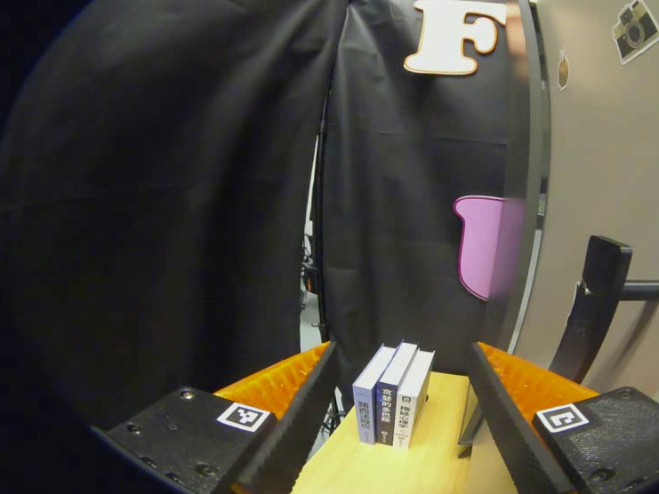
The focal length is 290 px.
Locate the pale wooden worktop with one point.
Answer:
(372,476)

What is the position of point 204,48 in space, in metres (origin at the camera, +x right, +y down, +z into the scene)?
(-0.272, -0.390, 0.365)

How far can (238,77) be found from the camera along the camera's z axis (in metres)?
0.444

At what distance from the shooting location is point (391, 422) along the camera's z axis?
1.440 feet

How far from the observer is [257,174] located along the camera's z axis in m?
0.578

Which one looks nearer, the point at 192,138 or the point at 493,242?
the point at 192,138

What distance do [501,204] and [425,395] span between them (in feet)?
1.714

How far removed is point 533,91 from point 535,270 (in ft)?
0.737

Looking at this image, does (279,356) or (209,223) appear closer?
(209,223)

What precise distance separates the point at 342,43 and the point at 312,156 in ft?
1.209

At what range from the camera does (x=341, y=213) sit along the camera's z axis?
684 millimetres

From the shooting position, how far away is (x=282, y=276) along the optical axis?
67.7cm

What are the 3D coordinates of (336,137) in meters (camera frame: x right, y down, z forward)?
(0.006, -0.297, 0.641)

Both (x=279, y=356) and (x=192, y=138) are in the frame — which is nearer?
(x=192, y=138)

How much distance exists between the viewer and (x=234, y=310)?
24.63 inches

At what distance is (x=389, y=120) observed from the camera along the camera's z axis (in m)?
0.604

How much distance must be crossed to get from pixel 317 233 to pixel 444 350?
499mm

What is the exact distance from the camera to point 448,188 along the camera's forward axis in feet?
1.925
